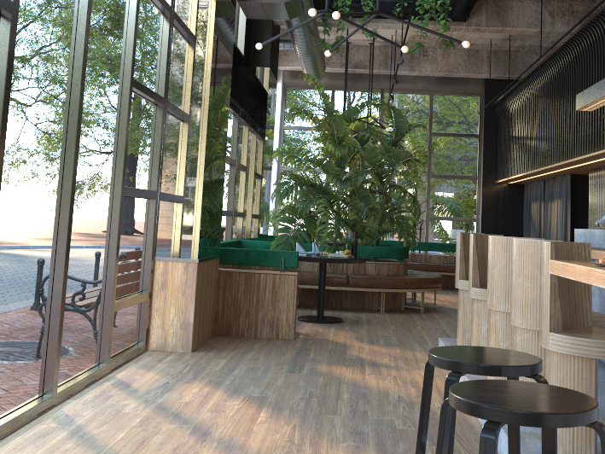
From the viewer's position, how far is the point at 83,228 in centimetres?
506

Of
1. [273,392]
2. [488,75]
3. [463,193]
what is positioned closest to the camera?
[273,392]

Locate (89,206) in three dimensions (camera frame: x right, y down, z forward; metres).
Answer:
(-1.42, -0.15, 5.14)

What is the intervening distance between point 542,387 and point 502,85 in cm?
1276

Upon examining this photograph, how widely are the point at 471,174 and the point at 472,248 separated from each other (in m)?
9.07

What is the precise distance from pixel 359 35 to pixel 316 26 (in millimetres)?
3619

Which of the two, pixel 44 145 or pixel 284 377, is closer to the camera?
pixel 44 145

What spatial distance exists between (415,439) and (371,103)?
310 inches

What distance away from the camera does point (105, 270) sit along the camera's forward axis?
558 centimetres

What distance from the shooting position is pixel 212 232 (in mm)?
7170

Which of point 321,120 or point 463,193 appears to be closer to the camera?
point 321,120

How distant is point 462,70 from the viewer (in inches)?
539

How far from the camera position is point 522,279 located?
164 inches

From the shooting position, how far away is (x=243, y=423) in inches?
176

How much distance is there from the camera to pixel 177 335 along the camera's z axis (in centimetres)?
663

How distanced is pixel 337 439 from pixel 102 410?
142 centimetres

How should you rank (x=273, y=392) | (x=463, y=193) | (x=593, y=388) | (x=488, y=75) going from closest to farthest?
(x=593, y=388) → (x=273, y=392) → (x=488, y=75) → (x=463, y=193)

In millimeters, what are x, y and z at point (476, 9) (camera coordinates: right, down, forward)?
(2459, -3058, 10360)

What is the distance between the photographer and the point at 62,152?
15.1ft

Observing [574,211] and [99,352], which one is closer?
[99,352]

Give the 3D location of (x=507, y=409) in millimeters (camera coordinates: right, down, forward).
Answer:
(536, 471, 2030)

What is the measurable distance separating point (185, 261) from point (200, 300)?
426 mm

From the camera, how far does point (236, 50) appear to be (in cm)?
951
